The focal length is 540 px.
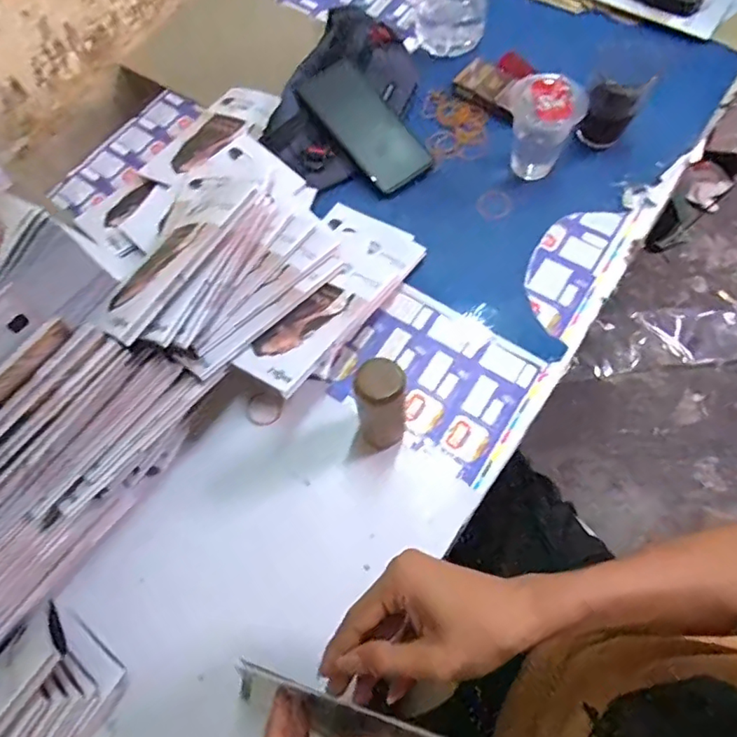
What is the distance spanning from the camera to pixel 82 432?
428 millimetres

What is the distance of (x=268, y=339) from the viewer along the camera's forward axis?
486 mm

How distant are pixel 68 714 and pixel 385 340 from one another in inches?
15.40

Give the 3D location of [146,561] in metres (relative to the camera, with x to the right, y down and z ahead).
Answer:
(-0.193, 0.168, 0.468)

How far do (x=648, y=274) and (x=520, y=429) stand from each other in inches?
45.06

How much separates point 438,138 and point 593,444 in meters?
0.993

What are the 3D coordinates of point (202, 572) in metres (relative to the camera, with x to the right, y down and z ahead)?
(-0.144, 0.177, 0.467)

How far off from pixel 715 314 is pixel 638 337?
0.214m

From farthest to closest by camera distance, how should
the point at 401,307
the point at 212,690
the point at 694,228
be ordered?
the point at 694,228 > the point at 401,307 > the point at 212,690

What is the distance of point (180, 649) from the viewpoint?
1.423 ft

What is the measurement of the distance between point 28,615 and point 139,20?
0.709m

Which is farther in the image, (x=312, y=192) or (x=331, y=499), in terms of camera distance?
(x=312, y=192)

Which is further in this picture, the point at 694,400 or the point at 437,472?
the point at 694,400

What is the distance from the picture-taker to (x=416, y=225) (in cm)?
59.8

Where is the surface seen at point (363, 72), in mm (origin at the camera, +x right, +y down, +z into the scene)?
(-6, -347, 630)

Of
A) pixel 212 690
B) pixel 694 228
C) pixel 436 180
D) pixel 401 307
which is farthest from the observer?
pixel 694 228

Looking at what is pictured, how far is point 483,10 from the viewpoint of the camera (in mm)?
676

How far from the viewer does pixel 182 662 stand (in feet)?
1.411

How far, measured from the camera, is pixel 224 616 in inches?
17.68

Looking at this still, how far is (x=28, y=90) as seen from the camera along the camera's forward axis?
0.630 meters

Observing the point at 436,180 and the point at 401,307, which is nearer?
the point at 401,307

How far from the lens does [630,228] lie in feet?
1.853

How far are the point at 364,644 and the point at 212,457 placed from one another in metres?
0.247
